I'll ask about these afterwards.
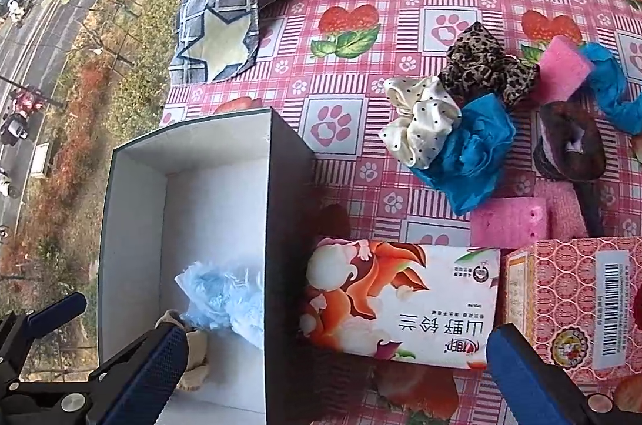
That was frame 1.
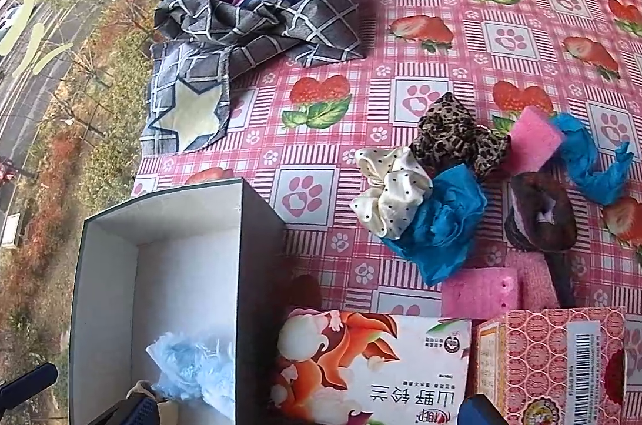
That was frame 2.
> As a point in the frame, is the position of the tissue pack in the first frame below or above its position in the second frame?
Above
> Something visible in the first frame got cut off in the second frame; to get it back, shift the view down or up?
Down
